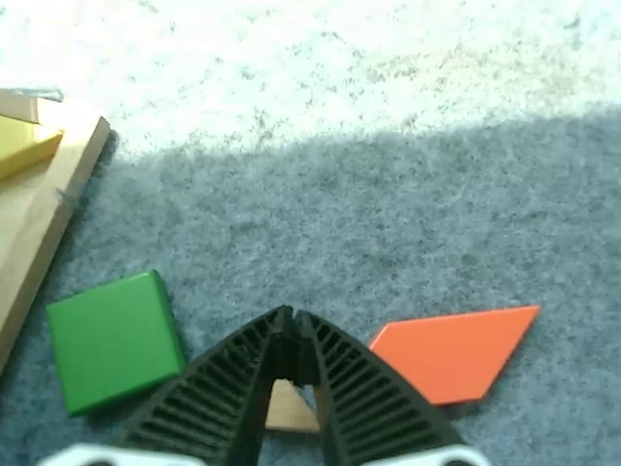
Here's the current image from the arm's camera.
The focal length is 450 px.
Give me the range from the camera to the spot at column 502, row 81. Maybe 17.1 centimeters.
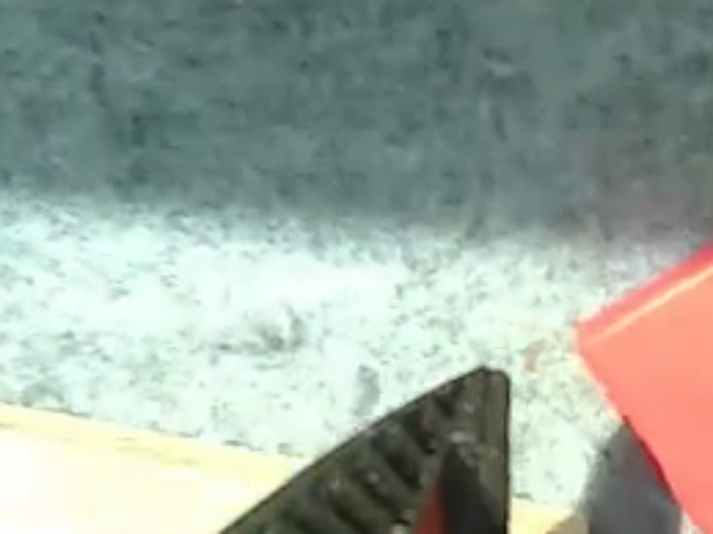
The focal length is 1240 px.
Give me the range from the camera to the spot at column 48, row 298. Maybe 17.5 centimeters.
